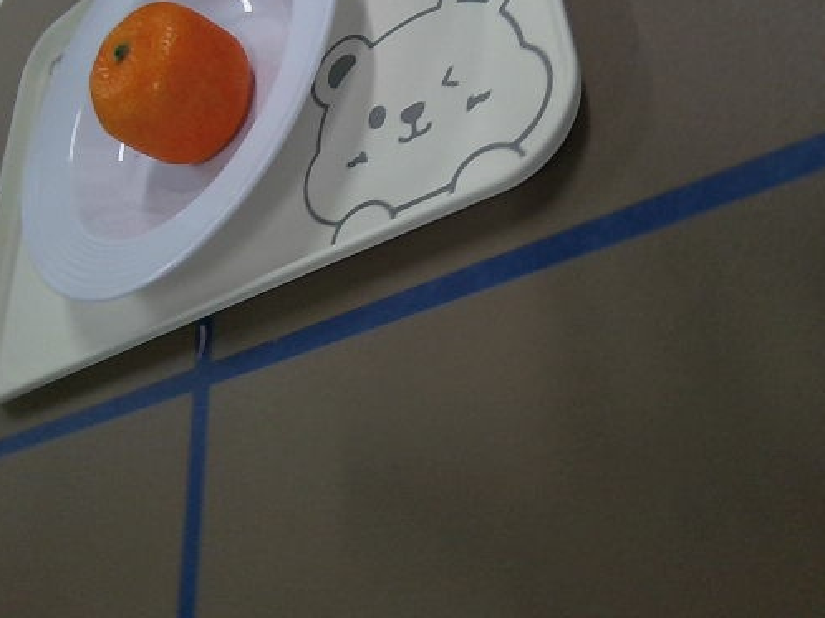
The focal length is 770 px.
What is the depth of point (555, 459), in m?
0.217
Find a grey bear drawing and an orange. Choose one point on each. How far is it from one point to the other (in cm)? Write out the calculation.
Grey bear drawing: pixel (449, 88), depth ≈ 28.7 cm
Orange: pixel (169, 75), depth ≈ 30.8 cm
Offset across the image ≈ 11.2 cm
Depth offset = 30.8 - 28.7 = 2.1 cm
Total distance = √(offset across the image² + depth offset²) = √(11.2² + 2.1²) = 11.4 cm
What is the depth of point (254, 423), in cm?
28.2
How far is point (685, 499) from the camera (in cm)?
19.5
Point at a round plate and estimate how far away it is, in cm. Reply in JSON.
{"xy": [113, 216], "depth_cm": 35.1}
